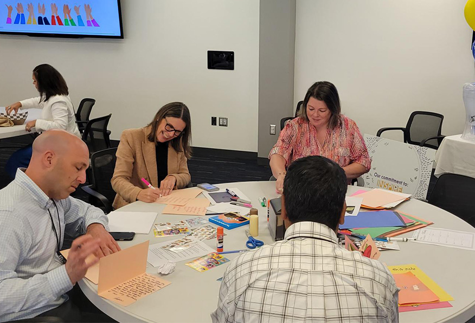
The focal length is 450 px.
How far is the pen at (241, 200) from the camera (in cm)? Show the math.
Opposite edges: (230, 198), (251, 202)
True size across the view ≈ 12.3 cm
Size in the image = √((251 - 230)² + (202 - 198)²) = 21 px
Depth = focal length · true size / size in the image = 450 · 12.3 / 21 = 263.6 cm
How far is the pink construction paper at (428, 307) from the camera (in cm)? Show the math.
Opposite edges: (399, 309), (450, 304)
True size across the view ≈ 18.6 cm
Size in the image = √((450 - 399)² + (309 - 304)²) = 51 px
Depth = focal length · true size / size in the image = 450 · 18.6 / 51 = 164.1 cm
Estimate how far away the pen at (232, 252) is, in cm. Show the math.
Opposite edges: (217, 253), (248, 250)
True size across the view ≈ 13.7 cm
Size in the image = √((248 - 217)² + (253 - 250)²) = 31 px
Depth = focal length · true size / size in the image = 450 · 13.7 / 31 = 198.9 cm
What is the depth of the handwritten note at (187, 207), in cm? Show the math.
Opposite edges: (165, 205), (207, 207)
True size across the view ≈ 23.7 cm
Size in the image = √((207 - 165)² + (207 - 205)²) = 42 px
Depth = focal length · true size / size in the image = 450 · 23.7 / 42 = 253.9 cm
